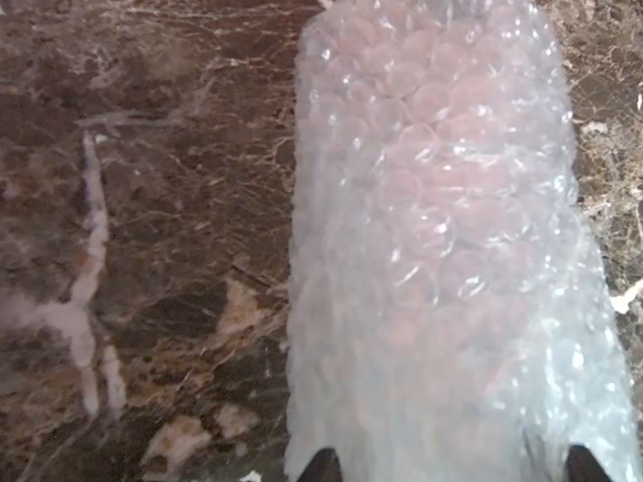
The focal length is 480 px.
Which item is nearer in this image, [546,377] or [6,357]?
[546,377]

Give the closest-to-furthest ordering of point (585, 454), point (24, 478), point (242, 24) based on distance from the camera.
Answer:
point (585, 454)
point (24, 478)
point (242, 24)

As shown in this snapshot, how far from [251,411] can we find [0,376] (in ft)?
0.192

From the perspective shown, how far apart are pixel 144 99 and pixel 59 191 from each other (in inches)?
1.26

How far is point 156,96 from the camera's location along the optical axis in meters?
0.156

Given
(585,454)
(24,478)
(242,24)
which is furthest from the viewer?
(242,24)

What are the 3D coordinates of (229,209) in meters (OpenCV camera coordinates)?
(-0.025, -0.009, 0.156)

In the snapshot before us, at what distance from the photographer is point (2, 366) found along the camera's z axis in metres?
0.142

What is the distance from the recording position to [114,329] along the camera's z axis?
148mm

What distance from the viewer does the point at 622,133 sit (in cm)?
19.2

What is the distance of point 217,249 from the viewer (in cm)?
15.4

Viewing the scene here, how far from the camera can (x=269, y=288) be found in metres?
0.156

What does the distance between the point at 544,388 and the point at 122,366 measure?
0.359 feet

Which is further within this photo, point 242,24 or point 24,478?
point 242,24

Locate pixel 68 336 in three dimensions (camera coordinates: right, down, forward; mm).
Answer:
(-61, 22, 146)

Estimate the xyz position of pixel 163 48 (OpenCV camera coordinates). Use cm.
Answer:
(-4.5, -5.5, 15.8)

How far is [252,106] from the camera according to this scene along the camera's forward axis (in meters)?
0.161

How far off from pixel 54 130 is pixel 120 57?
26 millimetres

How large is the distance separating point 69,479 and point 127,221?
0.061 m

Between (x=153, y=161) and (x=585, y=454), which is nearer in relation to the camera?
(x=585, y=454)

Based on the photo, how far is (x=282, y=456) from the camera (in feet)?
0.497

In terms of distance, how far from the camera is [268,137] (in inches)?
6.33

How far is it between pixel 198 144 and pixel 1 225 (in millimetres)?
49
